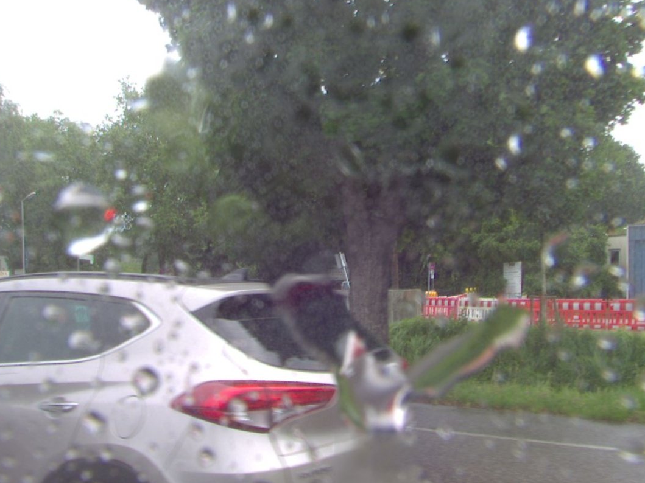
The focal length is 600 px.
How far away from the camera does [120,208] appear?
5452 cm

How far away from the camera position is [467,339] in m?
14.8

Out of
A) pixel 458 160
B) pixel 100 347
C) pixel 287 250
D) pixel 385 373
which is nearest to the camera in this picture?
pixel 100 347

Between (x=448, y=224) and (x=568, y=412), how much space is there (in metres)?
2.71

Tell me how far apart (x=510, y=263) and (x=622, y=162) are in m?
19.1

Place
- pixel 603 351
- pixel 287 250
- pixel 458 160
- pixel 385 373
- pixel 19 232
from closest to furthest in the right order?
pixel 385 373 < pixel 458 160 < pixel 603 351 < pixel 19 232 < pixel 287 250

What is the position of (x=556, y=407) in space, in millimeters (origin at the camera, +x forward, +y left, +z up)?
(7374, -2901, -1991)

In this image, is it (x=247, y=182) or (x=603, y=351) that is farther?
(x=603, y=351)

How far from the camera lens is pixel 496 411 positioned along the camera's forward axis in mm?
7403

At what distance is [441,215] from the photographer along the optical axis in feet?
27.6

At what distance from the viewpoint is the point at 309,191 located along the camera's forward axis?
844 centimetres

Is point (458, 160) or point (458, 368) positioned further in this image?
point (458, 368)

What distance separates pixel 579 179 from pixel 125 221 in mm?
57961

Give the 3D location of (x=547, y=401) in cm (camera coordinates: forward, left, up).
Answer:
(763, -289, -198)

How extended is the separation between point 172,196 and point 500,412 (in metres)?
46.8

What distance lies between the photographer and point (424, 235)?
9.52 m

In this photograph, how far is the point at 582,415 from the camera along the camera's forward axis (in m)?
7.04

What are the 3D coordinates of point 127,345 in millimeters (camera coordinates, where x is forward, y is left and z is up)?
(2508, 838, -426)

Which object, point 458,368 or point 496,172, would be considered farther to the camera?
point 458,368

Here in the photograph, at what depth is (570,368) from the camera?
42.1 ft

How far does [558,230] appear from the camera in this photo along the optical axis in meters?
15.1

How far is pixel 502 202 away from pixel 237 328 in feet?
20.9

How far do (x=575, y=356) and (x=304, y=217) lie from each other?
7.56 metres
